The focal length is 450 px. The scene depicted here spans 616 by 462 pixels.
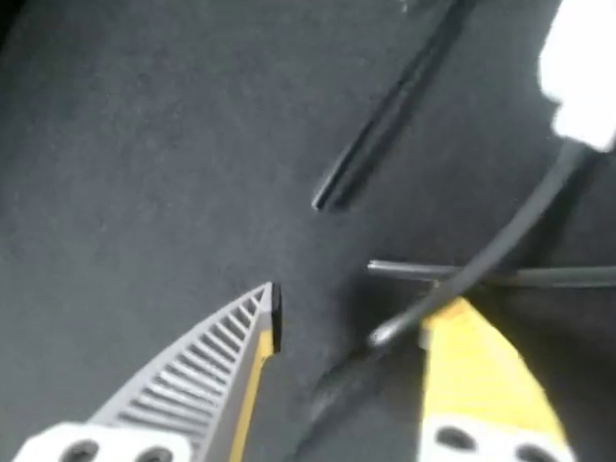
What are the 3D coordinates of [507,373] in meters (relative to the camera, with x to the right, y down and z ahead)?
(0.040, 0.029, 0.093)

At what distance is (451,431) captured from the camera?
3.06 inches

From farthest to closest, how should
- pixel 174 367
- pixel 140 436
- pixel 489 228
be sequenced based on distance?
pixel 489 228 → pixel 174 367 → pixel 140 436

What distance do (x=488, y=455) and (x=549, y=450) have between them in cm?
1.2

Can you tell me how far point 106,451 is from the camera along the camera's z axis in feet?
0.228

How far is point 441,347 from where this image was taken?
0.103 m

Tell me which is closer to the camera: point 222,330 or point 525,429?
point 525,429

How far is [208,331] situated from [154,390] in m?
0.019

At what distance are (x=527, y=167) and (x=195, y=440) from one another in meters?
0.107

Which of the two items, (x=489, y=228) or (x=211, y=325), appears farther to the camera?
(x=489, y=228)

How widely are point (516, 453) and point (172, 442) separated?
0.056 m

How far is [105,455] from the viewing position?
0.227ft

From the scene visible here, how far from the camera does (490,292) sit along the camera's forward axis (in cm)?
12.9

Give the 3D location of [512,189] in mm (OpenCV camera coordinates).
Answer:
(57, -11, 127)

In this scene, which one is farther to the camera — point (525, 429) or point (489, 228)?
point (489, 228)

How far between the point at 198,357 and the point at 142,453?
28mm

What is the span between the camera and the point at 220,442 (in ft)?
0.271

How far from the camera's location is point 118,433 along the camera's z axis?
0.240ft

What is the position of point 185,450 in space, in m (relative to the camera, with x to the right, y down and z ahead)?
(-0.019, 0.035, 0.071)

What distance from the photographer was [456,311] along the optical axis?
0.119 m

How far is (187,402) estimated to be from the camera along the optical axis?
0.086 metres

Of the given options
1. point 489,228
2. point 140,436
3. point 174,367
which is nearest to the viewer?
point 140,436
